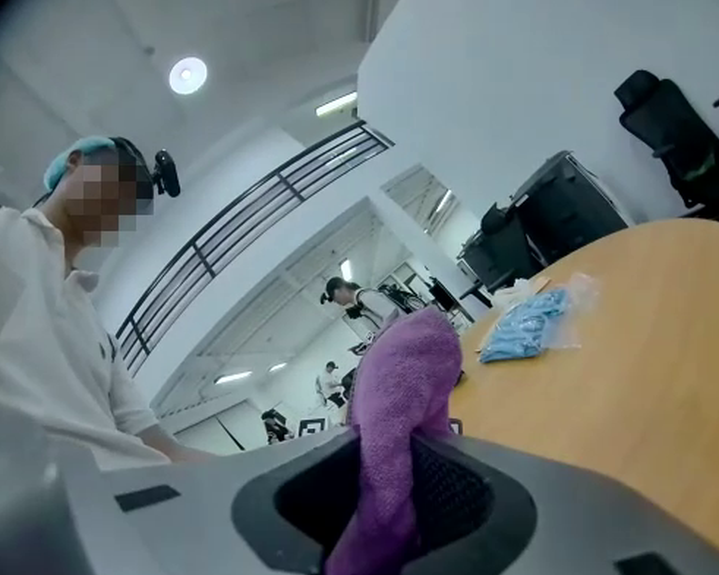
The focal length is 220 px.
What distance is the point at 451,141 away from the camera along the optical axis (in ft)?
7.05

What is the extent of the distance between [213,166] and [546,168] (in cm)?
433.4

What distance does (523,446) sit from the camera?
21.3 cm

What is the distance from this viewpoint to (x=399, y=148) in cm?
292.7

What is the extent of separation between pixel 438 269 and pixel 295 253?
1714 mm

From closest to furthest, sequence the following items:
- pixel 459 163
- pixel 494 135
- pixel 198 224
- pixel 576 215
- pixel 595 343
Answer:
pixel 595 343 → pixel 576 215 → pixel 494 135 → pixel 459 163 → pixel 198 224

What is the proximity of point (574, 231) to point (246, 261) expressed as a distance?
3076mm

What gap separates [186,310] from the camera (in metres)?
2.40

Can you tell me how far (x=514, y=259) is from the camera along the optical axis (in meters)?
1.51

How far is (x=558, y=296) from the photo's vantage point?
1.354 ft

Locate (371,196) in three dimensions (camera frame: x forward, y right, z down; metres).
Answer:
(2.731, 0.129, -1.145)

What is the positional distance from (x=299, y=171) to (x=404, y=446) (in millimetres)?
3562

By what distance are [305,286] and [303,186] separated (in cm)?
159.5

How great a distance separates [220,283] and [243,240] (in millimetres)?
655

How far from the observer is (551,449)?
0.563ft

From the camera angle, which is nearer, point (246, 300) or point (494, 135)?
point (494, 135)

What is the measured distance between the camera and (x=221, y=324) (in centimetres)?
249.5

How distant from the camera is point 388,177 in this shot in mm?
2803

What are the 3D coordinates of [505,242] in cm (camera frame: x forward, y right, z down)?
(150.4, 112.5, -38.8)

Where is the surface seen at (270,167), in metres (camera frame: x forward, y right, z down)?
(3.166, -1.370, -1.833)

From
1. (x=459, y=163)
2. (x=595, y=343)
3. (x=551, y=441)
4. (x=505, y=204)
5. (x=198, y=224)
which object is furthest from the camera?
(x=198, y=224)

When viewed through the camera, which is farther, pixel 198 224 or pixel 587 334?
pixel 198 224
